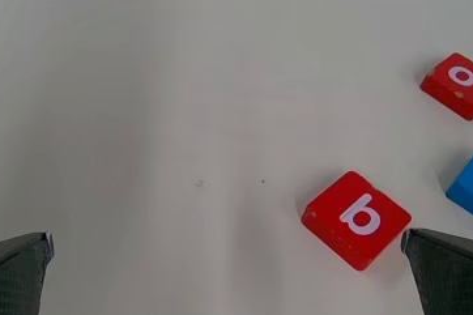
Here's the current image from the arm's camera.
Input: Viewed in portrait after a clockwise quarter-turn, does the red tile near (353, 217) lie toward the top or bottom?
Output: Bottom
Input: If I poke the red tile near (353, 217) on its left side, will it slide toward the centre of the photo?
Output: No
